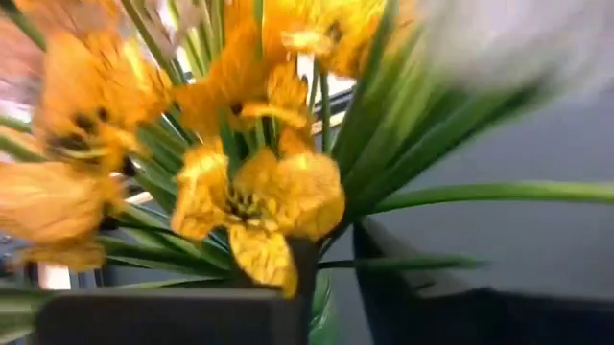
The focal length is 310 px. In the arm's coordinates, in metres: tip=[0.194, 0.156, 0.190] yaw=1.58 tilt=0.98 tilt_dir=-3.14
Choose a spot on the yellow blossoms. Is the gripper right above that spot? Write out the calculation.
Yellow blossoms: pixel (259, 195)
Spot straight below the gripper: (337, 229)
Gap right in the image ~ -0.024 m
Gap up in the image ~ -0.003 m
Image right, in the arm's axes = (cos(yaw), sin(yaw)) = (cos(1.58), sin(1.58)) = (-0.009, 1.000)
Image up, in the arm's axes = (-sin(yaw), cos(yaw)) = (-1.000, -0.009)
Move = gap right * image right + gap up * image up = -0.024 * (-0.009, 1.000) + (-0.003) * (-1.000, -0.009) = (0.003, -0.024) m
New position = tip + move = (0.194, 0.156) + (0.003, -0.024) = (0.197, 0.132) m
Length of the move = sqrt(0.003**2 + (-0.024)**2) = 0.024 m
Lined up (within 0.02 m)? 0.024 >= 0.02, so no
